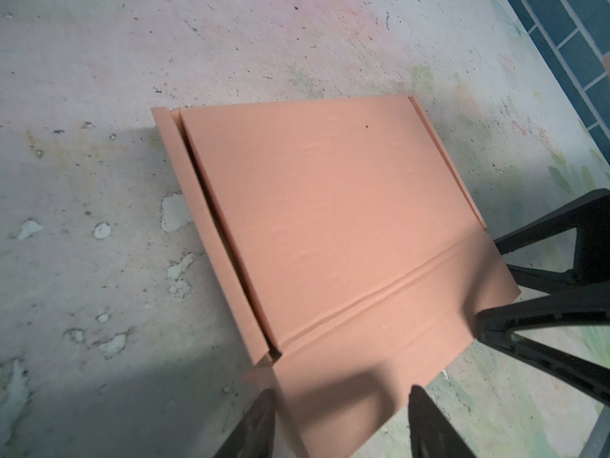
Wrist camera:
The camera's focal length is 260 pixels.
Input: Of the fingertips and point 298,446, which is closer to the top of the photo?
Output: the fingertips
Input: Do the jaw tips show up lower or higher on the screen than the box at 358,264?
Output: lower
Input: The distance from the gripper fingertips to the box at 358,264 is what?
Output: ~5.1 cm
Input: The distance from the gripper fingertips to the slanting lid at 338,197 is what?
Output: ~8.0 cm
